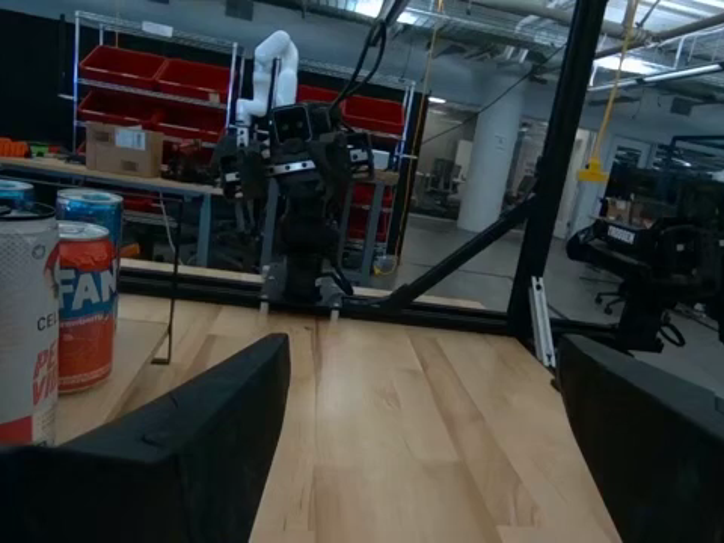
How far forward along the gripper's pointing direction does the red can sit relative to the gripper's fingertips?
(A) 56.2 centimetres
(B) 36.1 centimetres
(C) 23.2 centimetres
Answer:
C
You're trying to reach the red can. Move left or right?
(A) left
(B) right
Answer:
A
